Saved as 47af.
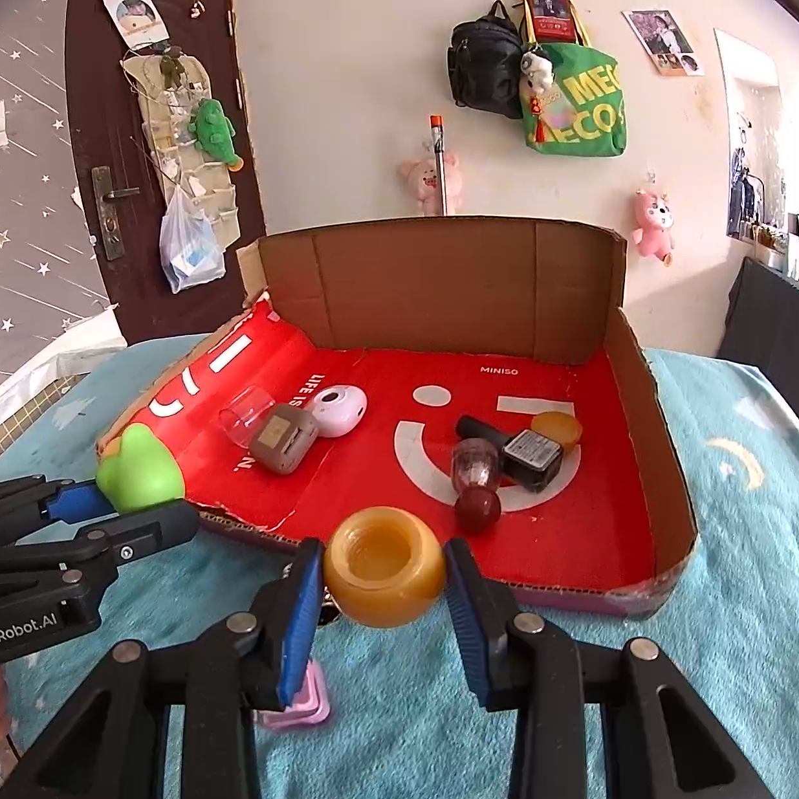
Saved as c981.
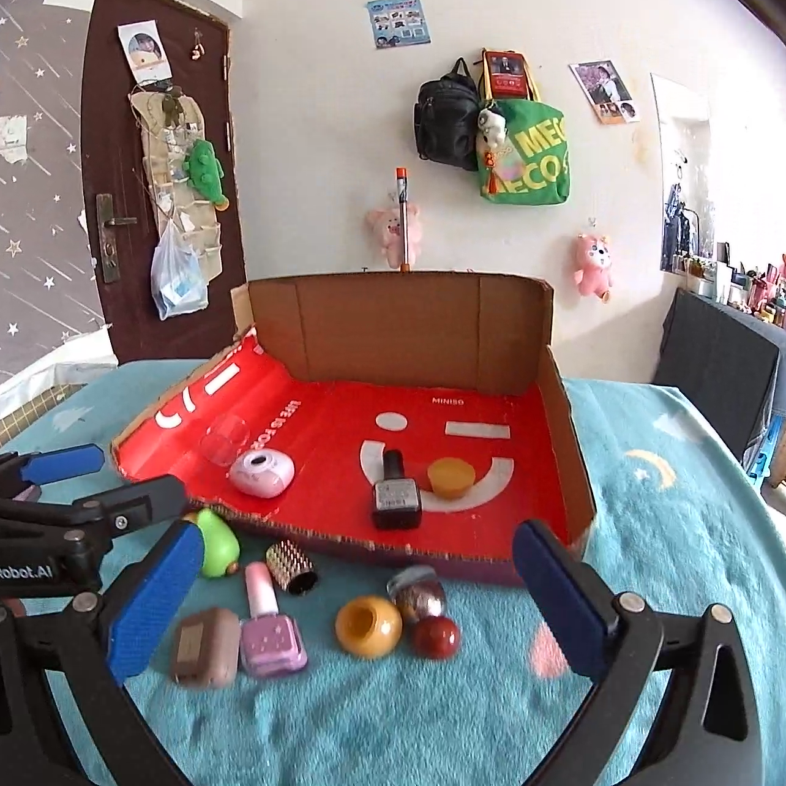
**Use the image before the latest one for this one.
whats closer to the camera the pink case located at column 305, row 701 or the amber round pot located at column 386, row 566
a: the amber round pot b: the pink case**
a: the amber round pot

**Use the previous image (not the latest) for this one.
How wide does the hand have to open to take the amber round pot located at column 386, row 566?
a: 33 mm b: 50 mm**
a: 33 mm

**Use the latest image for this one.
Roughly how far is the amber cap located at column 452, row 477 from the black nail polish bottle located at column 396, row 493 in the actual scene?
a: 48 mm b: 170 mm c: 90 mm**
a: 48 mm

